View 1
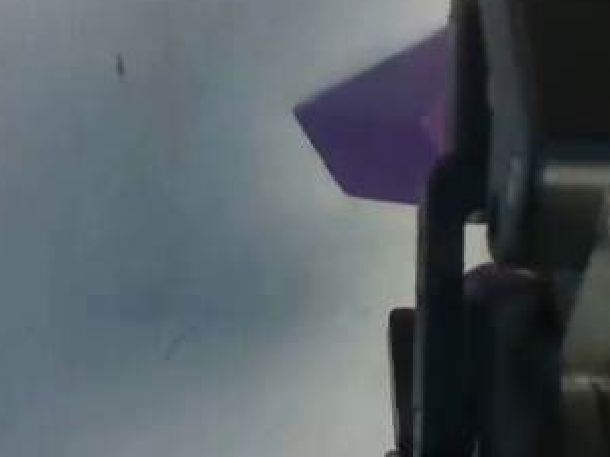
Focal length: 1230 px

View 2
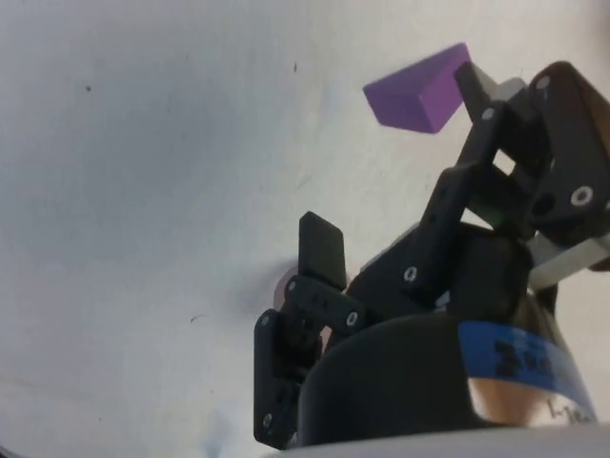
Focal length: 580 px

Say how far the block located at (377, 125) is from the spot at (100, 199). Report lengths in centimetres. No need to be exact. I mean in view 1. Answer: 7 cm
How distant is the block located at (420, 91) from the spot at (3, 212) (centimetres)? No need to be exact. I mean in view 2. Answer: 28 cm
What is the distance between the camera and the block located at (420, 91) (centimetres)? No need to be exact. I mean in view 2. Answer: 30 cm
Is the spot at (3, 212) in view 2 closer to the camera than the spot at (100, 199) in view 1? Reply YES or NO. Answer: NO
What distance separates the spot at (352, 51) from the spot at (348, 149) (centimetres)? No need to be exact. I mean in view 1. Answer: 2 cm
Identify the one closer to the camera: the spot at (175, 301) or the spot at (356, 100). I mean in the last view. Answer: The spot at (356, 100)
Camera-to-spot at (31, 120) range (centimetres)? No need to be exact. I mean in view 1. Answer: 28 cm
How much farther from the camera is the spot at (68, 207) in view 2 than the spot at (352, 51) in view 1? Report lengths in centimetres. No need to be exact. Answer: 11 cm
